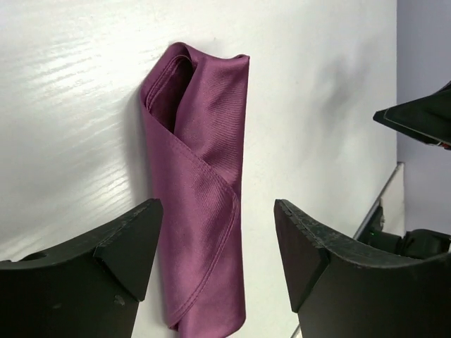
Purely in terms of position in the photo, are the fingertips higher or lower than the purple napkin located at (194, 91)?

Lower

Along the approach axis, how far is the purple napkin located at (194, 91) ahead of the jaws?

Around 8.4 cm

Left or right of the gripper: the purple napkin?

Left

